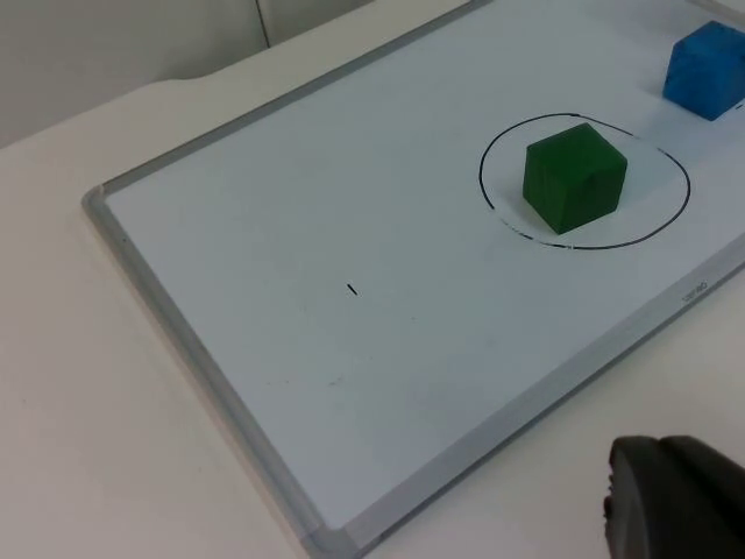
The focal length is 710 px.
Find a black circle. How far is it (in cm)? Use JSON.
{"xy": [630, 243], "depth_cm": 50.4}
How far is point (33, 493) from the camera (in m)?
0.433
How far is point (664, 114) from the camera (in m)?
0.589
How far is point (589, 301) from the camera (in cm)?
47.6
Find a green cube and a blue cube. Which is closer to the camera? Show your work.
Green cube: at (575, 171), depth: about 48.5 cm
Blue cube: at (704, 82), depth: about 56.0 cm
Compare the depths: 48.5 < 56.0
Answer: green cube
